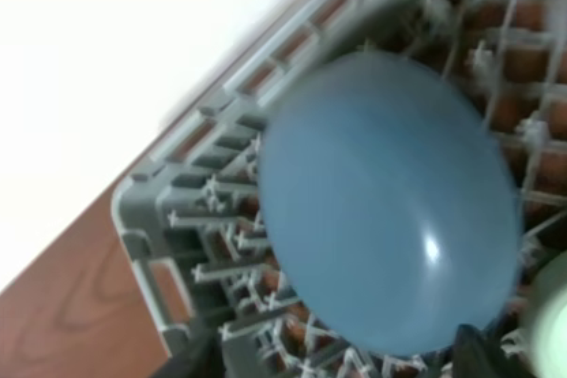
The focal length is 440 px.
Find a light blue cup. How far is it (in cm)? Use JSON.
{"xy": [389, 195], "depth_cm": 23.1}
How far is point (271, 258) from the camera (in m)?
0.425
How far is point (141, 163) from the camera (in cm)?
38.5
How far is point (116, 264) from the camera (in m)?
0.543
